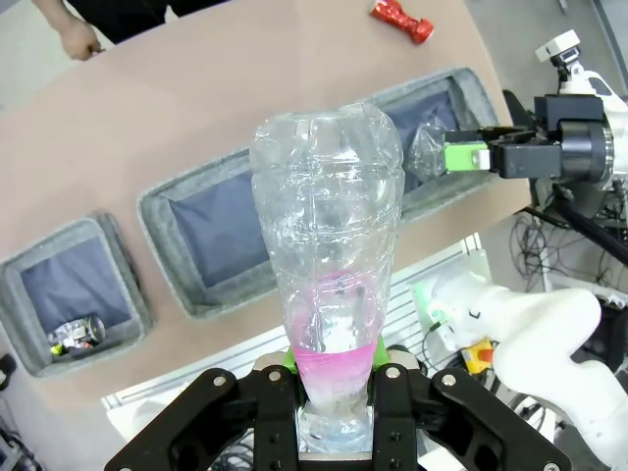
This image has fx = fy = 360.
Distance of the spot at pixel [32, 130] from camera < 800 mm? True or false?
true
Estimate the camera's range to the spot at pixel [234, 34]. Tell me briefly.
About 551 mm from the camera.
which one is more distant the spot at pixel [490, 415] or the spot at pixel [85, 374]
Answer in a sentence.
The spot at pixel [85, 374], it's more distant.
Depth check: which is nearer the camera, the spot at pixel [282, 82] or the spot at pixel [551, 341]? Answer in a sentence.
I'd say the spot at pixel [551, 341].
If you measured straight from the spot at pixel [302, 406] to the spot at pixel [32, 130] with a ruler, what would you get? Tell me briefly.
Just about 691 mm.
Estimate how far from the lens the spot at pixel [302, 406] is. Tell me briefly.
Approximately 119 mm.
